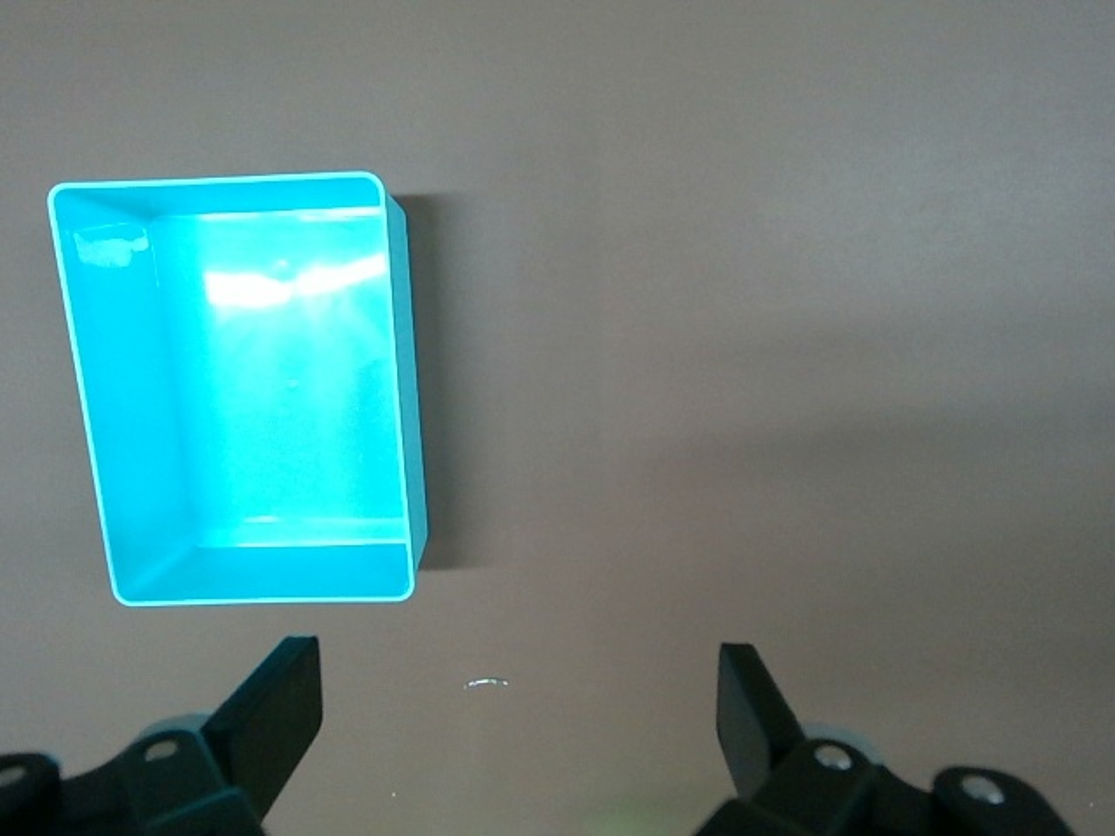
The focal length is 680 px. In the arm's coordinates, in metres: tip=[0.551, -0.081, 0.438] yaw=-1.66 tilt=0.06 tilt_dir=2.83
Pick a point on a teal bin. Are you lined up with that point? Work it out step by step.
Teal bin: at (406, 385)
Spot straight below the gripper: (558, 422)
Offset right in the picture ~ -0.123 m
Offset up in the picture ~ 0.039 m
Picture right, in the arm's axes = (cos(yaw), sin(yaw)) = (cos(-1.66), sin(-1.66)) = (-0.089, -0.996)
Picture up, in the arm's axes = (-sin(yaw), cos(yaw)) = (0.996, -0.089)
Move = offset right * picture right + offset up * picture up = -0.123 * (-0.089, -0.996) + 0.039 * (0.996, -0.089) = (0.050, 0.119) m
New position = tip + move = (0.551, -0.081) + (0.050, 0.119) = (0.601, 0.038) m
Distance to move = sqrt(0.050**2 + 0.119**2) = 0.129 m
Lined up (within 0.02 m)? 0.129 >= 0.02, so no
